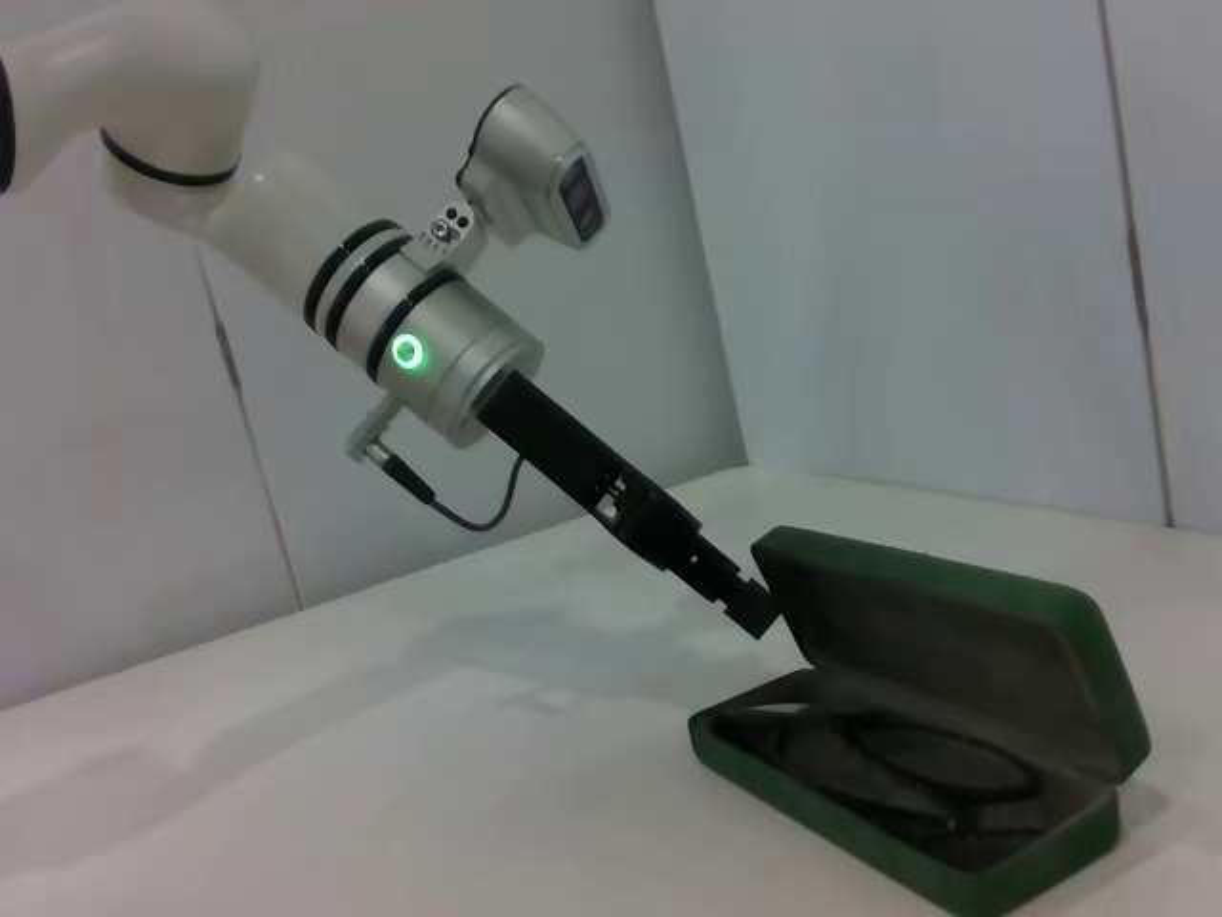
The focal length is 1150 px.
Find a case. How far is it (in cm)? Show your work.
Pixel: (957, 740)
Edges: (872, 865), (980, 568)
Apparent span = sqrt((980 - 872)**2 + (865 - 568)**2) = 316 px
Actual span ~ 10.3 cm
Distance from the camera = focal length * actual span / apparent span = 1150 * 10.3 / 316 = 37.5 cm
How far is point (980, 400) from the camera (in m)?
0.72
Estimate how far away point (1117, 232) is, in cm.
59.8
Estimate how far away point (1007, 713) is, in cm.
37.9
